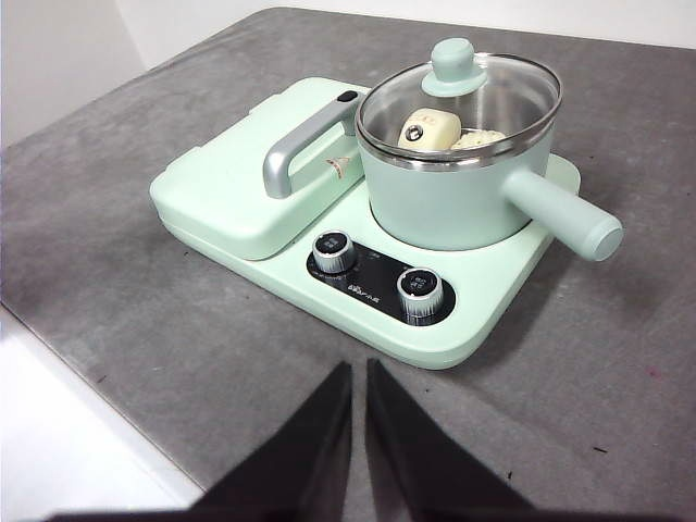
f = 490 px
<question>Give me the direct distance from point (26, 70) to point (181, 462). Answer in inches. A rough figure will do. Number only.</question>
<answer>57</answer>
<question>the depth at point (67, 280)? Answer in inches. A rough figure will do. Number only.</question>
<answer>21</answer>
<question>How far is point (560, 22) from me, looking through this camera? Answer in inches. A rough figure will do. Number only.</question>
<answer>29</answer>
